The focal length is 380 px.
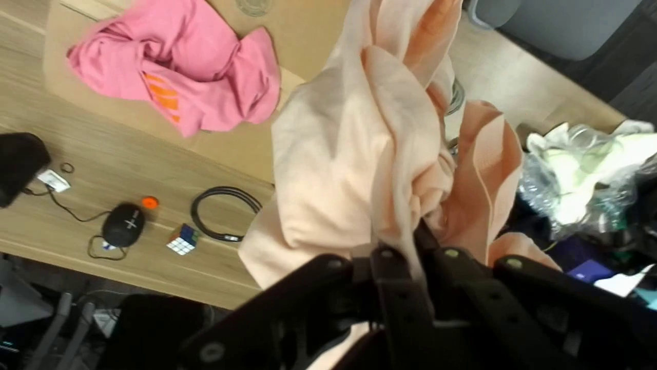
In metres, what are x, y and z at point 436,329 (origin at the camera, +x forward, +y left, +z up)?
(0.087, -0.025, -0.033)

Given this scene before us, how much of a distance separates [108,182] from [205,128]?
0.628 meters

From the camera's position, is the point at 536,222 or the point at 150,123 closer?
the point at 150,123

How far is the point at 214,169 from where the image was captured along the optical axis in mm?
1016

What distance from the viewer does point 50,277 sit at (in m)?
2.525

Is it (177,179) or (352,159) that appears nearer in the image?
(352,159)

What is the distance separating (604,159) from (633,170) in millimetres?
138

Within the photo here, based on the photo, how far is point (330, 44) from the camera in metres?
0.542

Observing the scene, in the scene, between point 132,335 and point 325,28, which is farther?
point 132,335

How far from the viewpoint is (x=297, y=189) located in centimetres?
15.6

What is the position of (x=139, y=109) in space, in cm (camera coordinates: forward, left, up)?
(59.7, 30.1, 12.2)

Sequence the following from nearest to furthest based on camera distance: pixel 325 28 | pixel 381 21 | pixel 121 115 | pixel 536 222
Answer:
pixel 381 21 → pixel 325 28 → pixel 121 115 → pixel 536 222

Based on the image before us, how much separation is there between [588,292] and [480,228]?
0.157ft

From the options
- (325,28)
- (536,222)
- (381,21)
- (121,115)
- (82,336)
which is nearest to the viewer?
(381,21)

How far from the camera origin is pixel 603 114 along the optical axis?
0.932 meters

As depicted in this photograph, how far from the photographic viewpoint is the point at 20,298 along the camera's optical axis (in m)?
1.655

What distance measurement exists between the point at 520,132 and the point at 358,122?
0.953 metres

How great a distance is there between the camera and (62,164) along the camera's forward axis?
99.4cm

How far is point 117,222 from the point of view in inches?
39.92

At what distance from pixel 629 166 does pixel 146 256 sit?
4.676ft

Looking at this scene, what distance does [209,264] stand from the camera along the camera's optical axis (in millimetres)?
1266

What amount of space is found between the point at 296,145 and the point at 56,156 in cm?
107.8

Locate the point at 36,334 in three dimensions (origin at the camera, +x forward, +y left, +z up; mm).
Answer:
(2417, 1885, -949)
